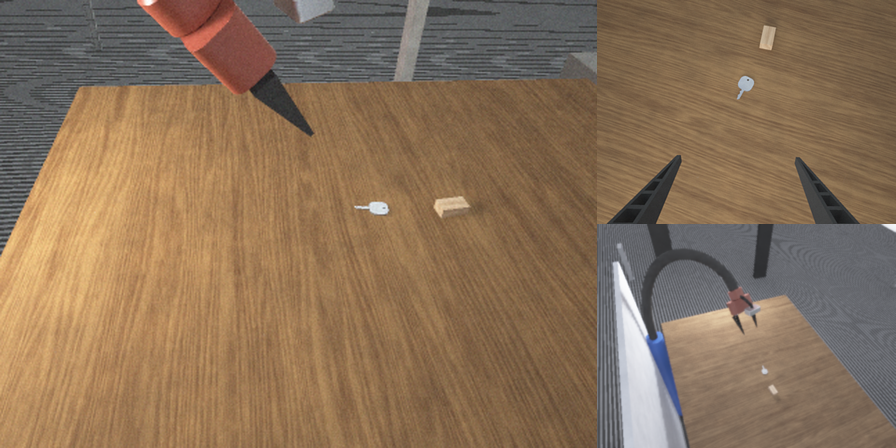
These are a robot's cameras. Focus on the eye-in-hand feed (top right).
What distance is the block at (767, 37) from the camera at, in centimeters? That's 32.8 cm.
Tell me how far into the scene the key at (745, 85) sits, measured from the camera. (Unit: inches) Close to 12.3 in.
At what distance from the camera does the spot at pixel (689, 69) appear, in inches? It's about 12.7 in away.
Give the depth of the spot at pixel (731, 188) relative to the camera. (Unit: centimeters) About 26.9 cm from the camera.
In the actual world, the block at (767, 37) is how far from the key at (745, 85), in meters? About 0.106 m.
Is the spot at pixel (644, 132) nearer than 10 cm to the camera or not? No
